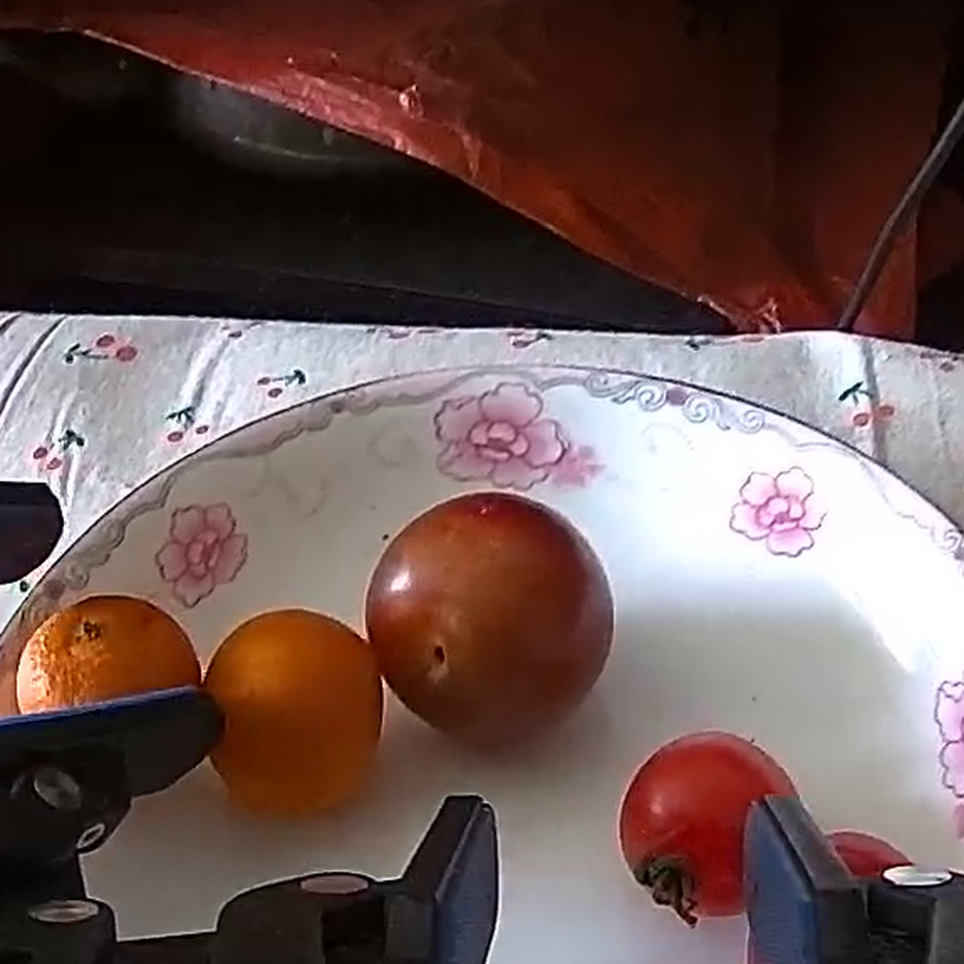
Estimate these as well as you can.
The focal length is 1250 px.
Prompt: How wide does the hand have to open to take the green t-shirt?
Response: Can't see any green t-shirt.

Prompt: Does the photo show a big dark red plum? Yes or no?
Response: Yes.

